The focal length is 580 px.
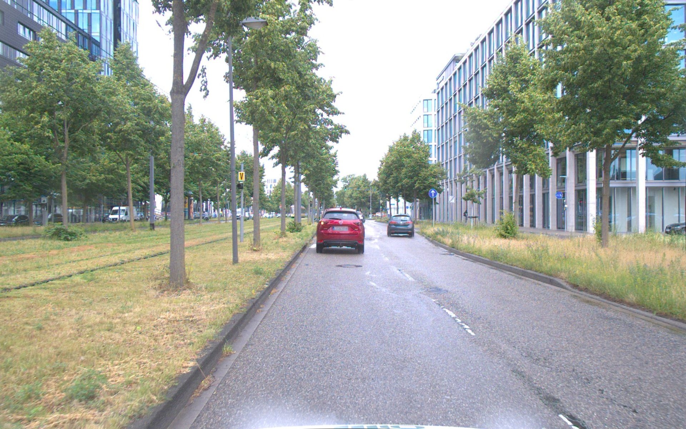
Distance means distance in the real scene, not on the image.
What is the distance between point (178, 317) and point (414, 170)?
6081cm

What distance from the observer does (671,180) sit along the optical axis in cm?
4802

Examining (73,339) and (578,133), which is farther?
(578,133)

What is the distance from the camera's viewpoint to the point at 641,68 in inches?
699

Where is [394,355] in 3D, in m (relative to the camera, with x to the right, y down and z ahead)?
(0.51, 1.50, 6.32)

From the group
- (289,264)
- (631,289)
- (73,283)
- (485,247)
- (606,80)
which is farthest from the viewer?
(485,247)

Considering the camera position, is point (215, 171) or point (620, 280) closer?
point (620, 280)

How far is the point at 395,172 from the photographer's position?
71.0 m

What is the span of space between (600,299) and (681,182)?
43.9 meters

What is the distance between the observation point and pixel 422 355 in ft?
20.7

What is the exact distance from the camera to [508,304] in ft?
32.5

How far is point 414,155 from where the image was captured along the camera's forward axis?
6789cm

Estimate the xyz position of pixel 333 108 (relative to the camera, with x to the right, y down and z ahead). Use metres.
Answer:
(-0.78, -5.10, 29.98)

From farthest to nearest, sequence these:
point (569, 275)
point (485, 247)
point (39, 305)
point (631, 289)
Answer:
point (485, 247) → point (569, 275) → point (631, 289) → point (39, 305)

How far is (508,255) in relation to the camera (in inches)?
695

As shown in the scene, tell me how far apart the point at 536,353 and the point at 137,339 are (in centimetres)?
439

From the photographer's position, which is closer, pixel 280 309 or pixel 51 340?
pixel 51 340

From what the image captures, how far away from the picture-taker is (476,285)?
41.4 feet

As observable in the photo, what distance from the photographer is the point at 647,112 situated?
18.8 meters

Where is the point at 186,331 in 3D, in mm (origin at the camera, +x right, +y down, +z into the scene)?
(-1860, 1309, 6606)

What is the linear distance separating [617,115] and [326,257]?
10.3 m

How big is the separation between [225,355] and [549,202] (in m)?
53.1

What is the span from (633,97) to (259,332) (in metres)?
16.5
